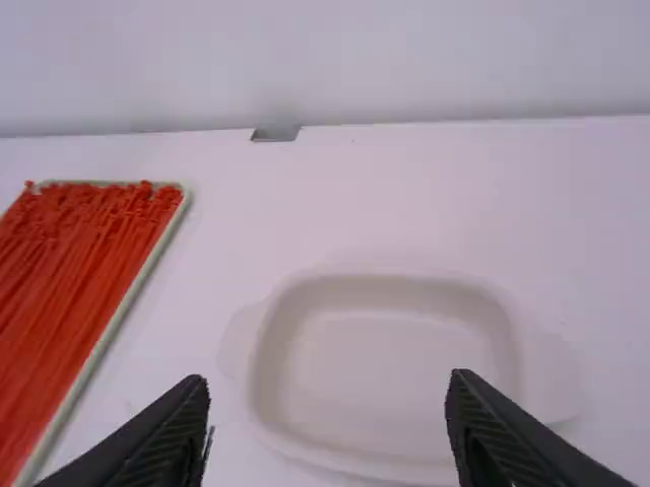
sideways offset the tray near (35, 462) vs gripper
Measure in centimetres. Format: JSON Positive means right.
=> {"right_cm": -22.8}
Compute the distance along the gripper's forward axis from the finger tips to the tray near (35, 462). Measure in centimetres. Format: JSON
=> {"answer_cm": 13.2}
